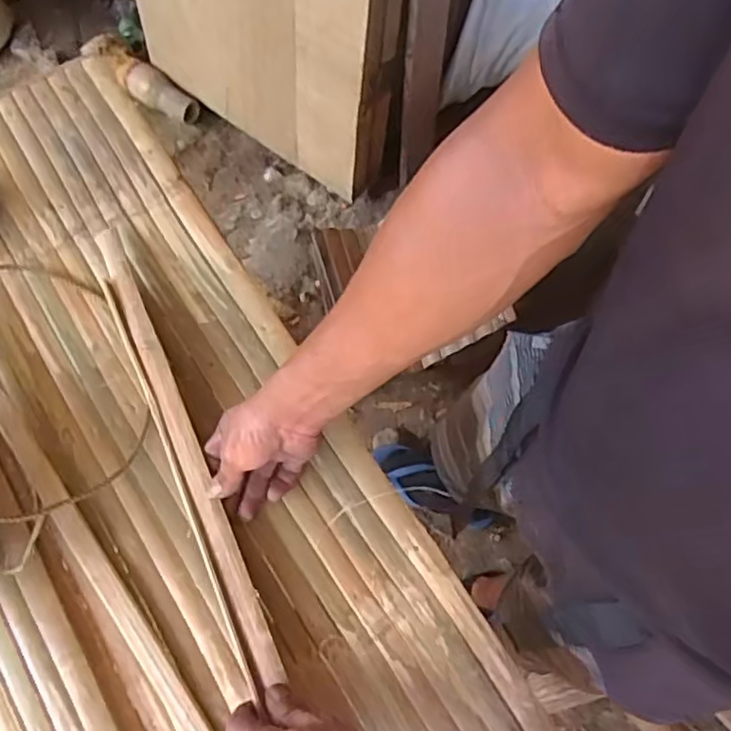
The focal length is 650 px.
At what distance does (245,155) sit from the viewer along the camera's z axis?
5.877ft

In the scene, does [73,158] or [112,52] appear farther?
[112,52]

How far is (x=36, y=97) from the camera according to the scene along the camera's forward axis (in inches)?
29.43

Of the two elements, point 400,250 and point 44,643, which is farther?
point 44,643

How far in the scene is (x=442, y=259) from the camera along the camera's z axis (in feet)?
1.203

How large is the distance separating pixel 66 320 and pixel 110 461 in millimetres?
163

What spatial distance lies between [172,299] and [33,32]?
1.782 meters

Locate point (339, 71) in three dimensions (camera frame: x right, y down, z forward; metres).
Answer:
(-0.059, -0.562, 1.305)

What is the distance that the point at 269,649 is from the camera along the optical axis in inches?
19.59

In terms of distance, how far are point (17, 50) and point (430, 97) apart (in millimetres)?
1277

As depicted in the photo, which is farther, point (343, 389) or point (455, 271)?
point (343, 389)

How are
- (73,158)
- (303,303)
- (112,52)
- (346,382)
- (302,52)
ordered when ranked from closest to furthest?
1. (346,382)
2. (73,158)
3. (302,52)
4. (303,303)
5. (112,52)

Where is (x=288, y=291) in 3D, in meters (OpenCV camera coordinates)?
(-0.186, -0.168, 1.517)

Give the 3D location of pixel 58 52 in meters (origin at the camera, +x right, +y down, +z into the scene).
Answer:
(-0.945, -0.949, 1.969)

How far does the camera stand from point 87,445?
22.93 inches

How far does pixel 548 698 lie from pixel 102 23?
2180 mm

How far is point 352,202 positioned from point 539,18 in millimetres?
541

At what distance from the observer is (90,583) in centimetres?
53.0

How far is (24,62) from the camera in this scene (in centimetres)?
194.6

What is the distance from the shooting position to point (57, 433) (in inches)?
23.13

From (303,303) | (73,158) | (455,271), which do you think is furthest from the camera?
(303,303)

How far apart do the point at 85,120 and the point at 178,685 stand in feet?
2.055

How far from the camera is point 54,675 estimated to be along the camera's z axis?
50.6cm
